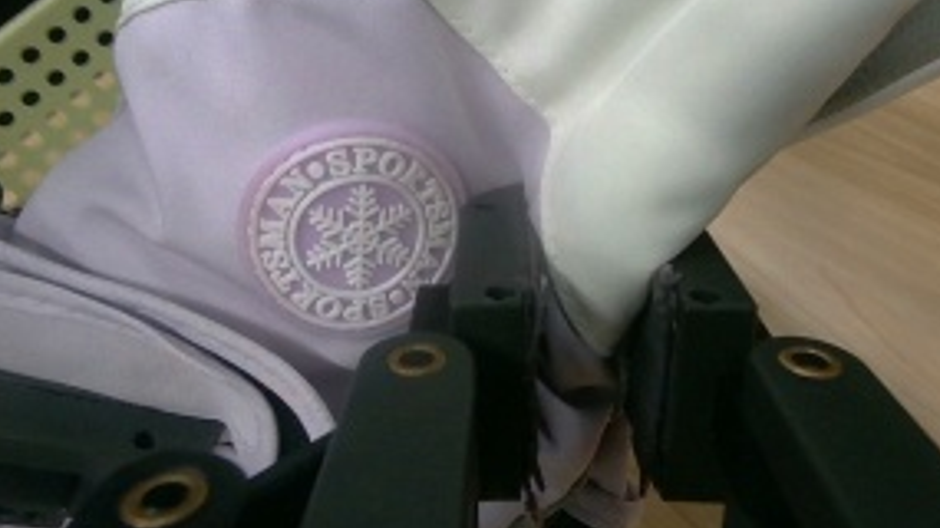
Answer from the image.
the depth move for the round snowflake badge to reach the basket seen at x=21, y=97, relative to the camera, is farther
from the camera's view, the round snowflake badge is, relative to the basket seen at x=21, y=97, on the right.
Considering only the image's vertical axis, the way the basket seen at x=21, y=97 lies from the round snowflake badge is up.
